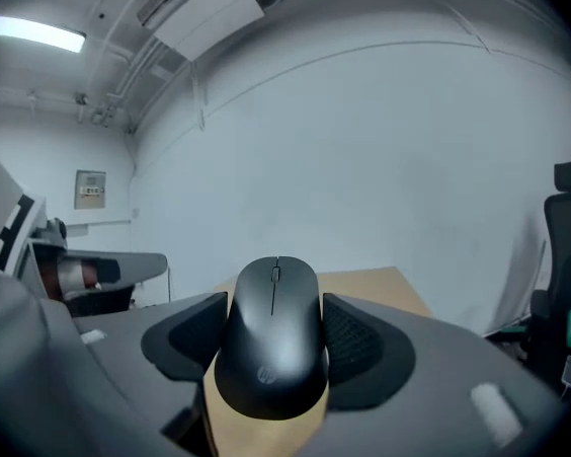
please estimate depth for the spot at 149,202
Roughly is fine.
Approximately 150 centimeters
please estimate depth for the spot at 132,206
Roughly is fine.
Approximately 161 centimeters
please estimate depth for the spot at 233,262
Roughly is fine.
Approximately 109 centimeters
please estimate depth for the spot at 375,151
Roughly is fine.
Approximately 70 centimeters
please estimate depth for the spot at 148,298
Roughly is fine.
Approximately 172 centimeters
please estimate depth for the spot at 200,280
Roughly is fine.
Approximately 125 centimeters
